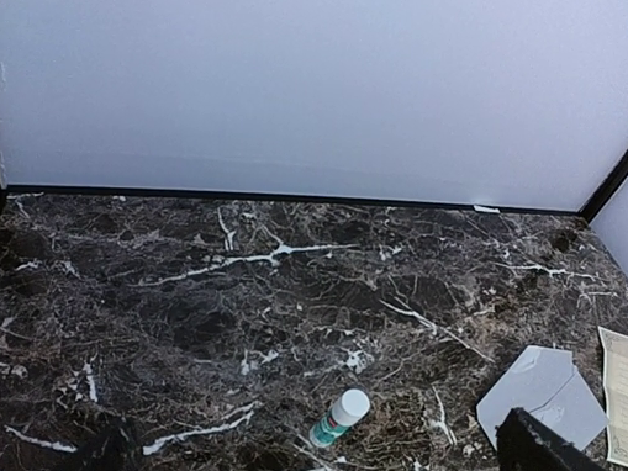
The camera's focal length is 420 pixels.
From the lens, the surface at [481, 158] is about 0.669 meters away.
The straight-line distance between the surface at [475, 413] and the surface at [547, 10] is 0.542 meters.
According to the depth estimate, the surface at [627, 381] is 0.523 meters from the camera.
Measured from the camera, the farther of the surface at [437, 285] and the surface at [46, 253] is the surface at [437, 285].
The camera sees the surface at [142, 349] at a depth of 0.372 meters.
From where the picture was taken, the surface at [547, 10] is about 0.478 meters away.
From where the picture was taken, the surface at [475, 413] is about 0.428 meters away.
